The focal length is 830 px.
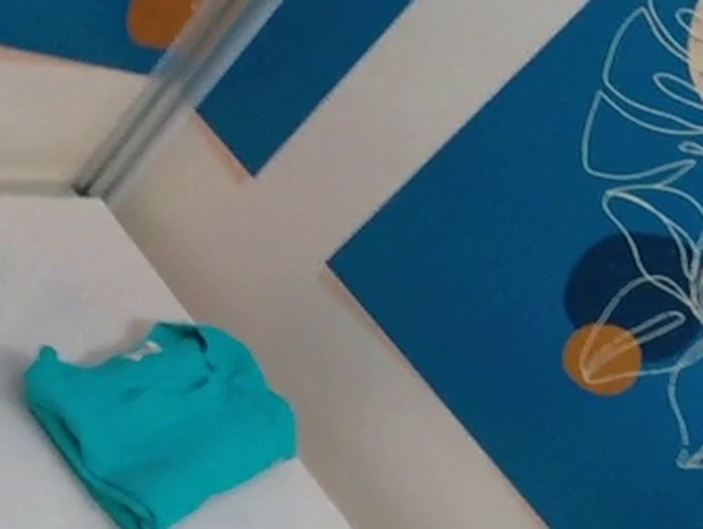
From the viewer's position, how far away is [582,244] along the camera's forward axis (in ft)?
2.359

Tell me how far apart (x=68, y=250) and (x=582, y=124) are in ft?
1.486

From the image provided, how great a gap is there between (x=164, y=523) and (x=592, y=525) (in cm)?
39.0

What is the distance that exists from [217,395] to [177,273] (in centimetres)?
22.6

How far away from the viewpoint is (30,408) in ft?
1.773

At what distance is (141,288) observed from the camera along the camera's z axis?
0.775 m

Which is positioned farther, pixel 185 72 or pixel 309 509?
pixel 185 72

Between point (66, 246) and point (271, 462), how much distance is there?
26.9 cm

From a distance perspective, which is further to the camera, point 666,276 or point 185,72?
point 185,72

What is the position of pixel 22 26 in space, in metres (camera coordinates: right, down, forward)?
(-0.253, -0.183, 0.625)

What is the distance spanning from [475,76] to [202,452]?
39.6cm

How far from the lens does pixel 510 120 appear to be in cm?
73.5

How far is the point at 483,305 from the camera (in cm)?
75.0

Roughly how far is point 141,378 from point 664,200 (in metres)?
0.436

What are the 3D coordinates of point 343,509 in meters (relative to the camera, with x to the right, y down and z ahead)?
(-0.008, 0.238, 0.790)

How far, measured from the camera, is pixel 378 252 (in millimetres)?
781

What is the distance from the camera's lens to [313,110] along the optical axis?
797 millimetres

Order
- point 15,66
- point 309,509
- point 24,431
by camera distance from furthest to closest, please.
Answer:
point 309,509, point 15,66, point 24,431

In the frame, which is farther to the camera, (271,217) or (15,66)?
(271,217)

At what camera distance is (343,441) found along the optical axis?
0.801 meters

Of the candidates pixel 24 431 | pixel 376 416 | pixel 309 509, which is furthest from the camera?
pixel 376 416

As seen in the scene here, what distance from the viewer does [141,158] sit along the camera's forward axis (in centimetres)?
85.3

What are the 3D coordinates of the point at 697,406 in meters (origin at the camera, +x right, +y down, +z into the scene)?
(0.278, 0.116, 0.694)
